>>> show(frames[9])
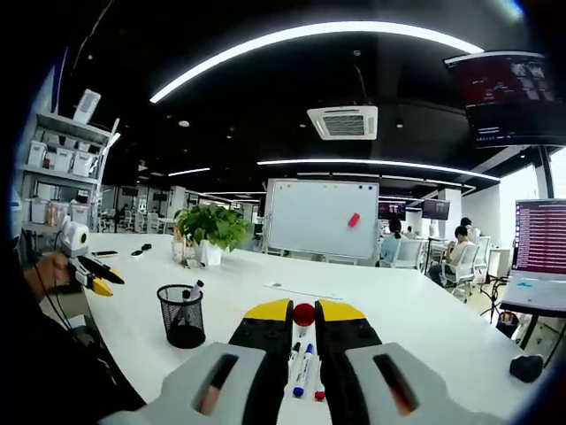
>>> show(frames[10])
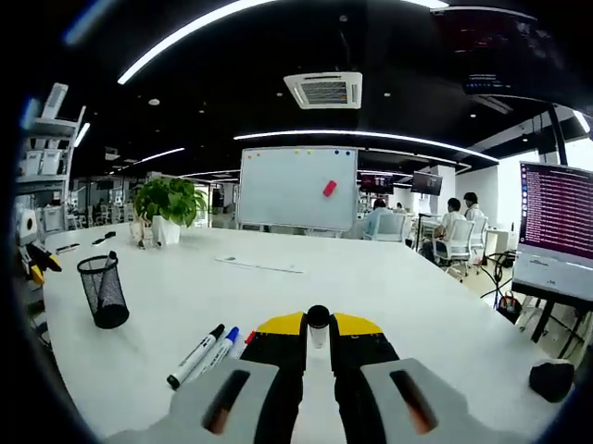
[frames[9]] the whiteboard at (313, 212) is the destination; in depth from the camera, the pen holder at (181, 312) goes farther
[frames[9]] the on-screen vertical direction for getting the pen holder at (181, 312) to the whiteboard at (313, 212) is up
